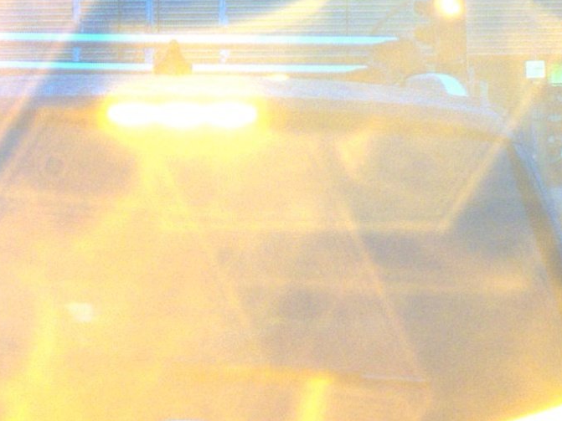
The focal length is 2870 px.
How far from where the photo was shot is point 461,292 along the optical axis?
15.4 ft

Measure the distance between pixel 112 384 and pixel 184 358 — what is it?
13 centimetres

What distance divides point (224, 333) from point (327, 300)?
0.60 ft

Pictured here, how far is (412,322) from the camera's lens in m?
4.69

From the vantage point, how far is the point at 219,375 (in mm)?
4749

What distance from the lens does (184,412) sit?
15.5ft

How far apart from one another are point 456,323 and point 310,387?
276 millimetres

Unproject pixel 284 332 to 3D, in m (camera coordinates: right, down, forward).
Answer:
(0.01, 0.20, 4.72)

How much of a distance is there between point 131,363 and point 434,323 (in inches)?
19.9

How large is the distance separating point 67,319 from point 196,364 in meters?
0.23

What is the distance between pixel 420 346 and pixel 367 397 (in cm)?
15

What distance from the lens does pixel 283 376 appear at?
15.5ft

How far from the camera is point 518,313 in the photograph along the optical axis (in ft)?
15.2

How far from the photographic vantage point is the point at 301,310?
469 cm

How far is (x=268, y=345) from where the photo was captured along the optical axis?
4.74 metres

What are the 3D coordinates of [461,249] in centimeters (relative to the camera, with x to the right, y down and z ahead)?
(30, 6, 473)

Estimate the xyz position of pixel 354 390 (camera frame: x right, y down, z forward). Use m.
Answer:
(0.12, 0.30, 4.75)

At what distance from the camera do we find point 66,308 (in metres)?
4.75
